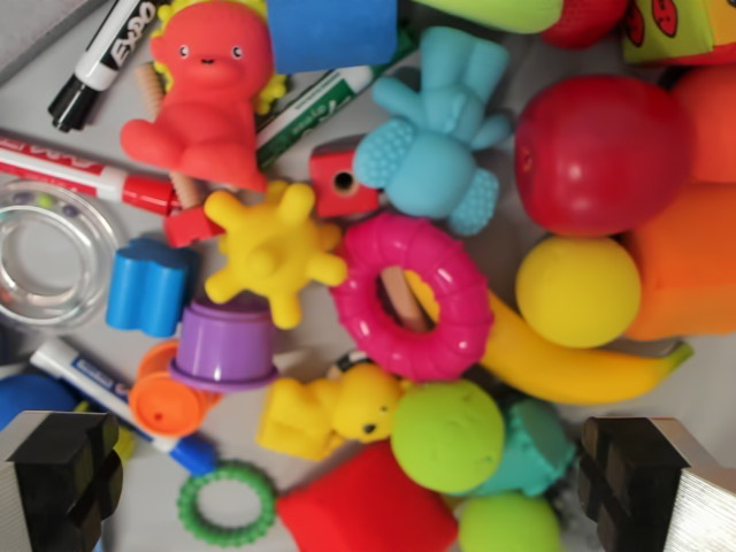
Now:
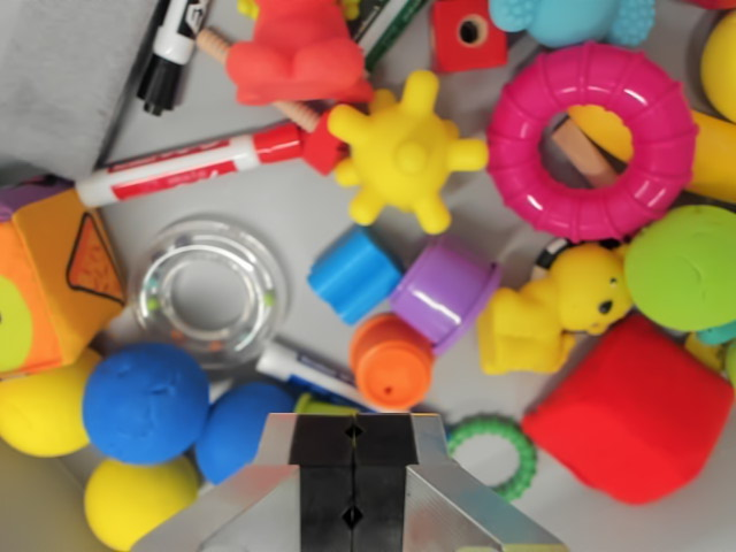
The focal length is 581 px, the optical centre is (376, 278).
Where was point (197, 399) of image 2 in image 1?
out of view
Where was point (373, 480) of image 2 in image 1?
moved
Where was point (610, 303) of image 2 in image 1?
[374, 426]
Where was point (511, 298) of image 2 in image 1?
[293, 389]
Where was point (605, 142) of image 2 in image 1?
[420, 295]
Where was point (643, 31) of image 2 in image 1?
[476, 227]
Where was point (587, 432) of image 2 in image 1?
[313, 526]
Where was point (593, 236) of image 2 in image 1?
[382, 366]
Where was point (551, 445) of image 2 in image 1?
[286, 521]
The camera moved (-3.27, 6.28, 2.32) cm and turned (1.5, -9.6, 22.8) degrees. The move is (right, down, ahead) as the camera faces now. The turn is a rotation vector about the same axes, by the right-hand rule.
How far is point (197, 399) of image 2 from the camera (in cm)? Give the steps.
Match in image 1: out of view, so can't triangulate
Estimated depth ≈ 29.4 cm
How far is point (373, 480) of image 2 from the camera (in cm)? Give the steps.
Match in image 1: it moved, so can't triangulate
Estimated depth ≈ 10.0 cm
